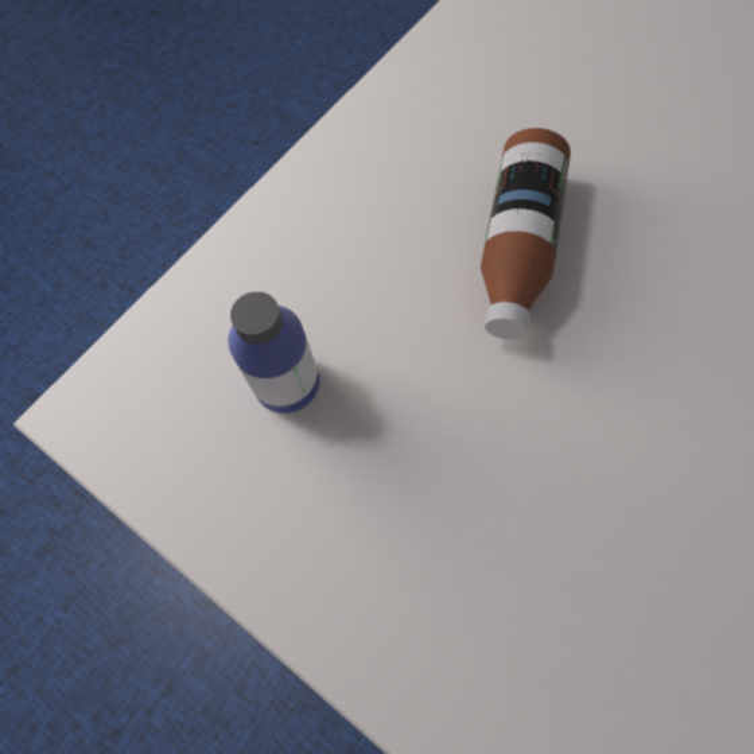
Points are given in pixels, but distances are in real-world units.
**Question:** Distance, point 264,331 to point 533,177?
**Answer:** about 238 millimeters

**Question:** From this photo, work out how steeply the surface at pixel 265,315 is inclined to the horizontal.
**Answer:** about 0 deg

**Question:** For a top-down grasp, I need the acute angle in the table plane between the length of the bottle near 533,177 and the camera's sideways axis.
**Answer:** about 77 deg

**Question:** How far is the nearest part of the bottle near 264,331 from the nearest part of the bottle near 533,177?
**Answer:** about 123 millimeters

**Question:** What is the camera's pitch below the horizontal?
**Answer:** about 65 deg

